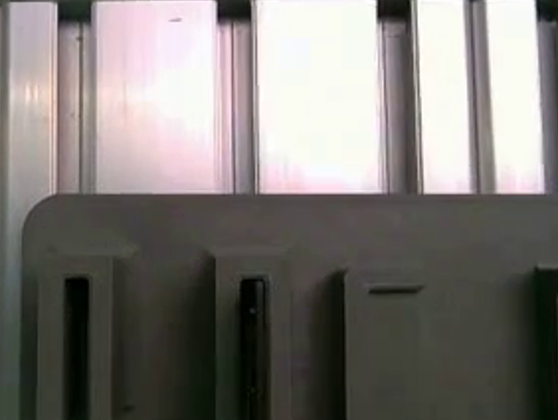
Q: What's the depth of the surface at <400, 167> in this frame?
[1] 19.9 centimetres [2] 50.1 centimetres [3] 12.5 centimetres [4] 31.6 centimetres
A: 1
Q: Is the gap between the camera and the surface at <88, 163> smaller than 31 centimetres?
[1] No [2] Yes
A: 2
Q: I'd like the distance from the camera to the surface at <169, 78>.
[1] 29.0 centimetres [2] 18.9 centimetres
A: 2
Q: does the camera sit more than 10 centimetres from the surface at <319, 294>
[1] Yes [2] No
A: 1
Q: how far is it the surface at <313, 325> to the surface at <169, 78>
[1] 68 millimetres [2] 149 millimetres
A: 1
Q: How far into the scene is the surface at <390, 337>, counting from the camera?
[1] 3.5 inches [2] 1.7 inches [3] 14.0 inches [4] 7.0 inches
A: 4
